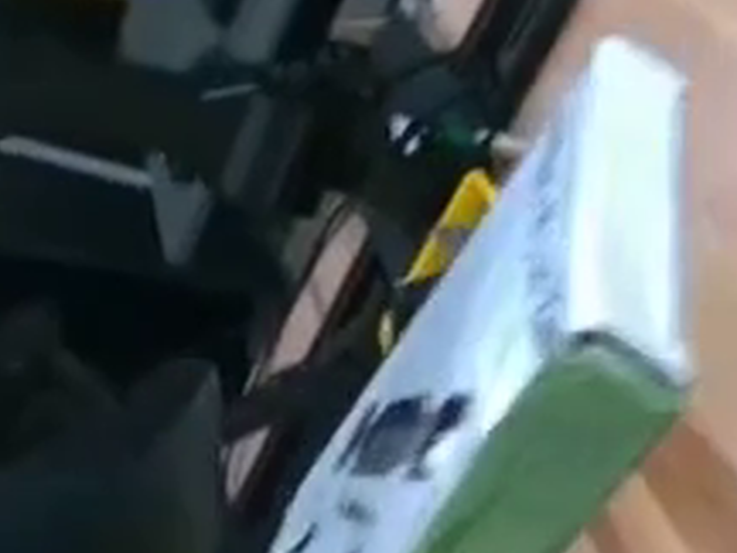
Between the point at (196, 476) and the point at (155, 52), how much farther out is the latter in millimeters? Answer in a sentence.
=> Depth-wise, the point at (155, 52) exceeds the point at (196, 476) by 1129 mm.
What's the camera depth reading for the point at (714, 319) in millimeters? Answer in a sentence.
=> Seen from the camera, the point at (714, 319) lies at a depth of 474 mm.
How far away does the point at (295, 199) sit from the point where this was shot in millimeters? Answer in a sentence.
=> Measured from the camera, the point at (295, 199) is 630 mm away.
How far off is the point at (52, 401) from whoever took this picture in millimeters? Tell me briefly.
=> The point at (52, 401) sits 221 mm from the camera.
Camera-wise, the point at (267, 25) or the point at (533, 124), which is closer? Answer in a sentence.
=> Depth-wise, of the point at (267, 25) and the point at (533, 124), the nearer is the point at (533, 124).
